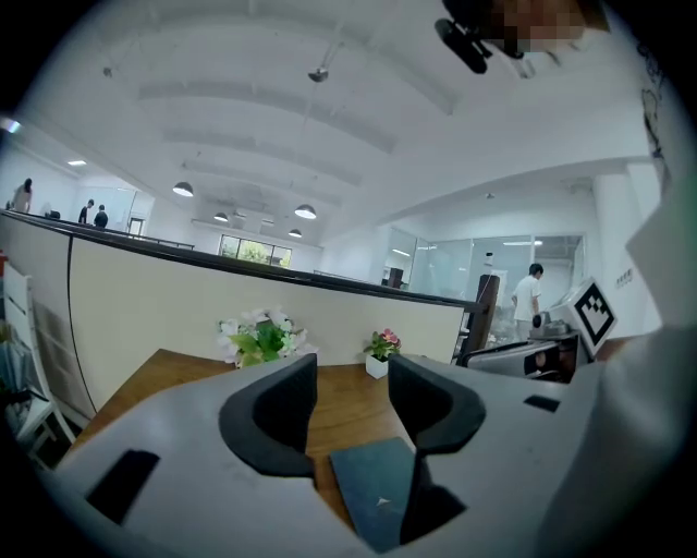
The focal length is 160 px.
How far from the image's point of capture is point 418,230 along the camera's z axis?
400.0 cm

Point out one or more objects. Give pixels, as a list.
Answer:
- notebook (376,492)

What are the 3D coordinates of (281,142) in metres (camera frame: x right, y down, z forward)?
(-1.584, -2.973, 2.888)

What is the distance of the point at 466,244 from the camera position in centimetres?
325.7

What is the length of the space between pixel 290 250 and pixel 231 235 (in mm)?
2063

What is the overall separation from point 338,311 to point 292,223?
5516 mm

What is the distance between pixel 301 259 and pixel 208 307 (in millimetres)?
4957

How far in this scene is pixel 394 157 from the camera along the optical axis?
9.341ft

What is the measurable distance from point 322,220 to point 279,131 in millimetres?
3066

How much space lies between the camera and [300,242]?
17.270 ft

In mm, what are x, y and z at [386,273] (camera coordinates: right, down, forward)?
(756, -55, 3654)

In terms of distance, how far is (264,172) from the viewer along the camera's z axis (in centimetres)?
377.4

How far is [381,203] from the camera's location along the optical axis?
9.849ft

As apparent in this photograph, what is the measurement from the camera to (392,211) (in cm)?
265.0

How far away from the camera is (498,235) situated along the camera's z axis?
2594mm

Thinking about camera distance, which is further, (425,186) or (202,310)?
(425,186)

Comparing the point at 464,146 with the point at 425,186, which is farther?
the point at 425,186

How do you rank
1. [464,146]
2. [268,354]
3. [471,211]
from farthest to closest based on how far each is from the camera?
[471,211], [464,146], [268,354]
